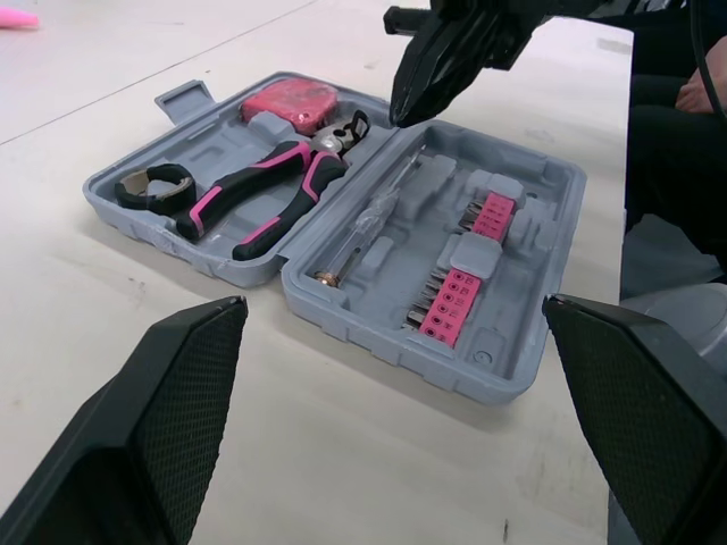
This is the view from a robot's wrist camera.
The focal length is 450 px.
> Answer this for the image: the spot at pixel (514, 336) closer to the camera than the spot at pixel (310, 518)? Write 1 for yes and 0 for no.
0
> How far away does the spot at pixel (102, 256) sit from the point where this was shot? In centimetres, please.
~23.2 cm.
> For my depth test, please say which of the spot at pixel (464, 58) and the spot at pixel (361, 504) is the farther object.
The spot at pixel (464, 58).
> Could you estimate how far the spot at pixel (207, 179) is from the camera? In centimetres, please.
~26.2 cm.
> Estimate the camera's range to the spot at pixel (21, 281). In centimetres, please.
~21.7 cm.
